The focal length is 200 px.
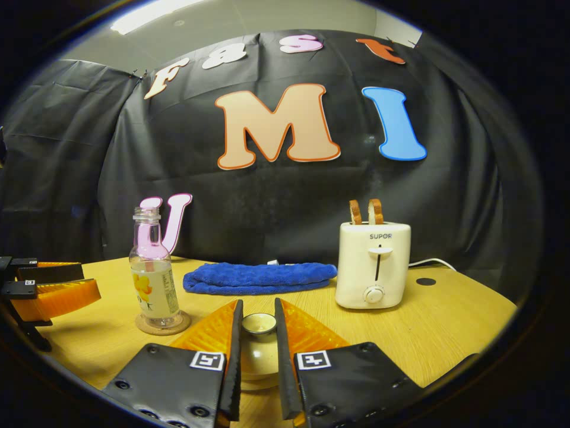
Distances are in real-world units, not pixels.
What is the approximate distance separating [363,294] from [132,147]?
115.3 centimetres

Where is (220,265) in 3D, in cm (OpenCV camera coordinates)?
(-16.4, 15.1, 45.5)

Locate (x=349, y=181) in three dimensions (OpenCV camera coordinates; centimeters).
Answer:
(19.1, -10.7, 53.1)

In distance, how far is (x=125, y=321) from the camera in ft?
0.587

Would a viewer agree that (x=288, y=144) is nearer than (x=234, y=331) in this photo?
No

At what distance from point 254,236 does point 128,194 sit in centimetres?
70.4

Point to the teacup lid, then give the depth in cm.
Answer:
[259, 324], 11.2 cm

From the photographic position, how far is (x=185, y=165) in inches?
25.11

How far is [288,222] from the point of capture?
59.6cm

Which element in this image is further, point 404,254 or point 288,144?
point 288,144

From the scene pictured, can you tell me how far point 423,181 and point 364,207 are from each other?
21.3 cm

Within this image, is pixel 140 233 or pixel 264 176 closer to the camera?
pixel 140 233

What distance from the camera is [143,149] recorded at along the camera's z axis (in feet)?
2.243

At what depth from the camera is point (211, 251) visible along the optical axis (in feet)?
2.137

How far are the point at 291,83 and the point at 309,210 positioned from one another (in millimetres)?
524

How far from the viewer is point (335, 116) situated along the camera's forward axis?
516 mm

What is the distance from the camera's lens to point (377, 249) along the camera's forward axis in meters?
0.275

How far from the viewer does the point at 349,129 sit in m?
0.512
